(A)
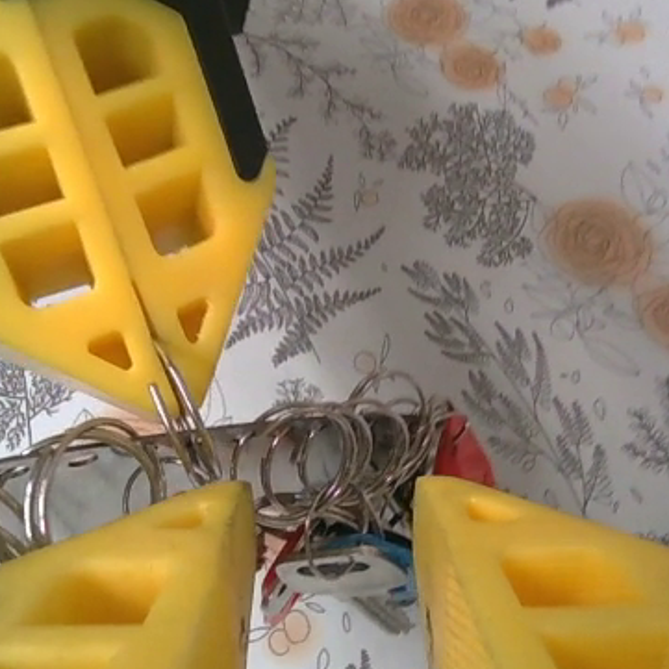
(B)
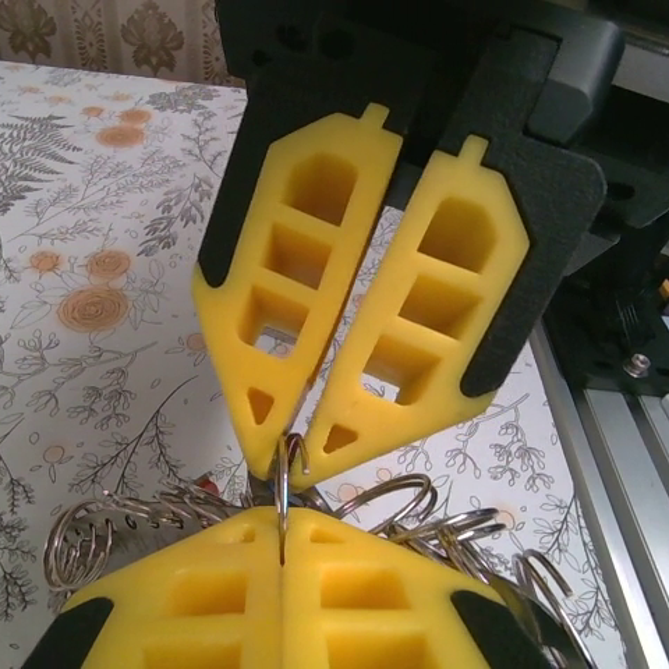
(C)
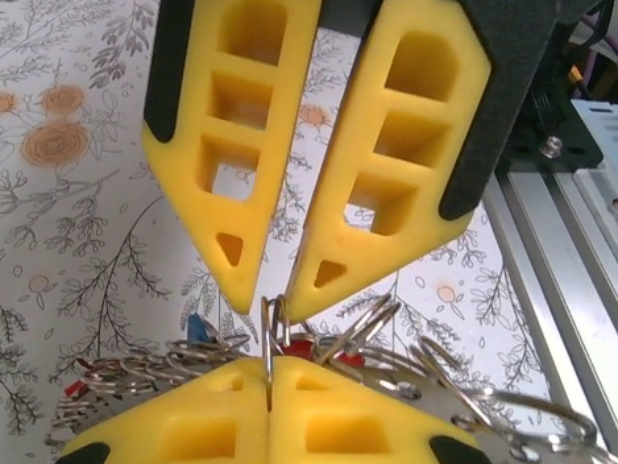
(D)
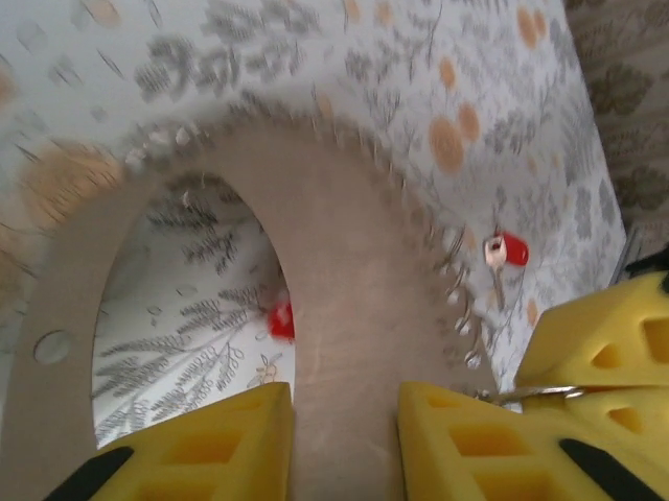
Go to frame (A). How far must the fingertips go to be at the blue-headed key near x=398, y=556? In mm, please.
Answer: roughly 59 millimetres
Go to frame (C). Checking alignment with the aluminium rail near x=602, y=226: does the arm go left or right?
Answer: right
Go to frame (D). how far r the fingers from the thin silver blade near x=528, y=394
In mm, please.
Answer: roughly 41 millimetres
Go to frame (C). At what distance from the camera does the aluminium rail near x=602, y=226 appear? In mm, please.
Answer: roughly 293 millimetres
